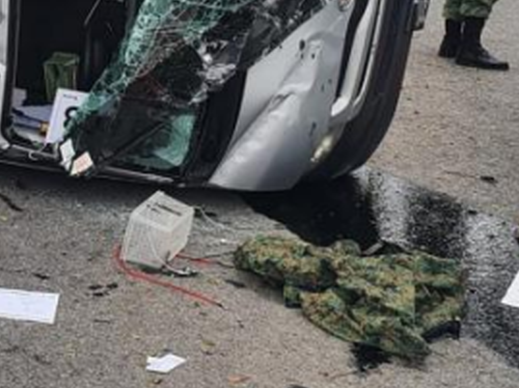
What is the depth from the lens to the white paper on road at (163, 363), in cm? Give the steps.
Edges: (144, 366), (186, 360)
Actual span across the line of sight: about 11.7 cm
Apparent span = sqrt((186 - 144)^2 + (366 - 360)^2) = 42 px
Focal length: about 1270 px
Depth = focal length * actual span / apparent span = 1270 * 11.7 / 42 = 353.8 cm
